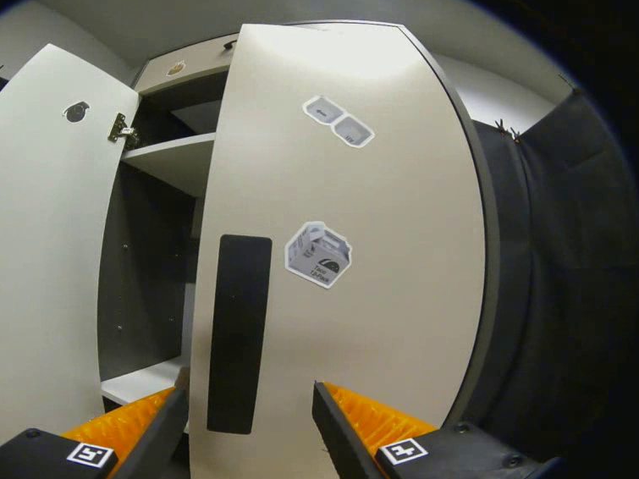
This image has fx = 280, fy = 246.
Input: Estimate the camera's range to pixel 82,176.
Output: It's about 26.3 centimeters away.
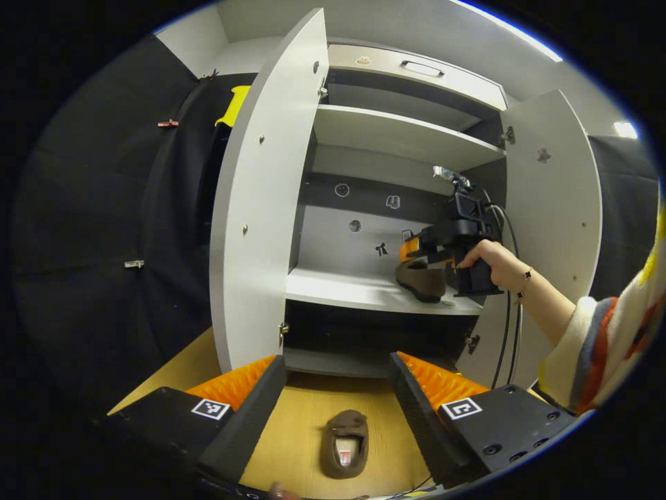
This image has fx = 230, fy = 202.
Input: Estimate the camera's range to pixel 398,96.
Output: It's about 48.3 centimeters away.
